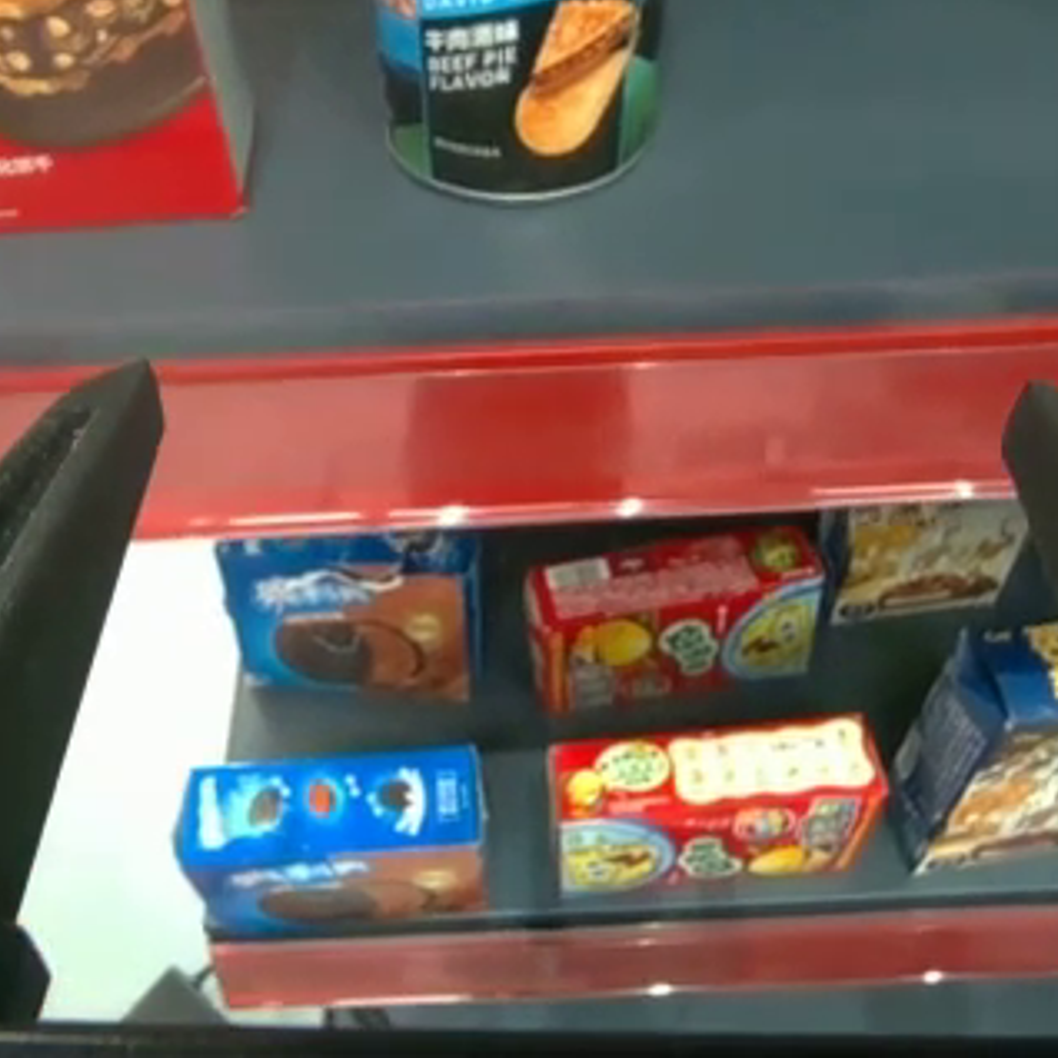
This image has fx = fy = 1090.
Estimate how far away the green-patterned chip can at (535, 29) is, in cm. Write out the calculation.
True size ≈ 5.8 cm
Opposite edges: (380, 29), (660, 29)
Size in the image = 660 − 380 = 280 px
Depth = focal length × true size / size in the image = 1090 × 5.8 / 280 = 22.6 cm
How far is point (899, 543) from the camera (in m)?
0.566
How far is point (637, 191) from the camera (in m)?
0.249
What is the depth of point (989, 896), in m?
0.506
